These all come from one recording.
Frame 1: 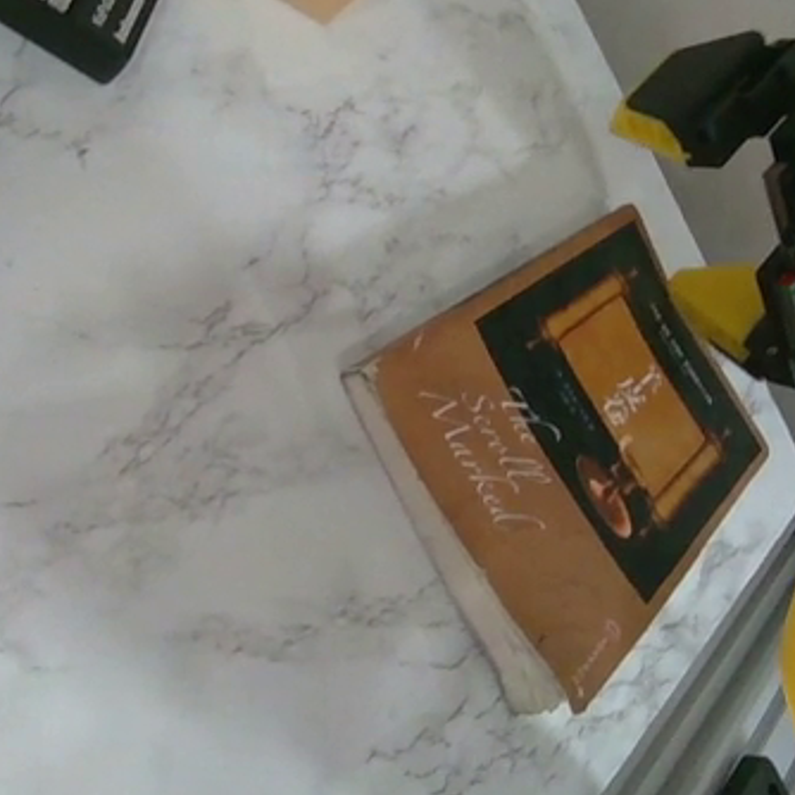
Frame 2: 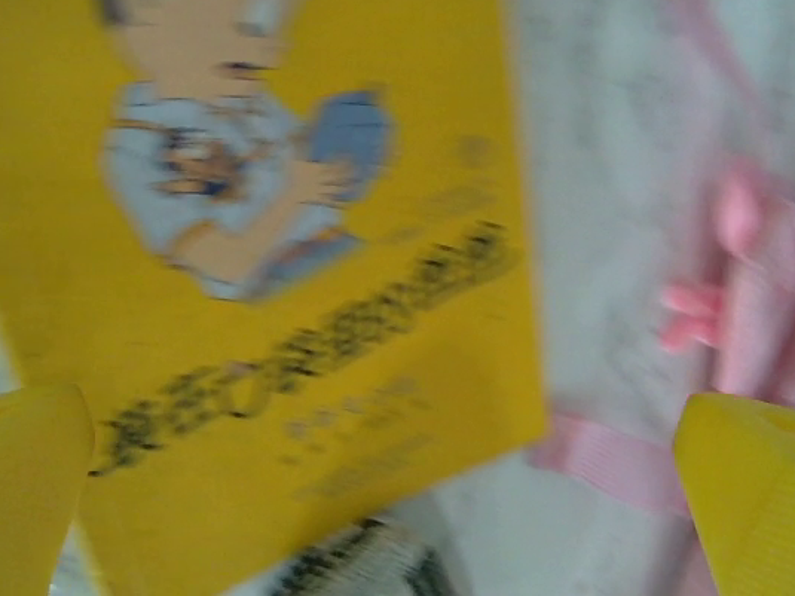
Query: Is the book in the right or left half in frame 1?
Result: right
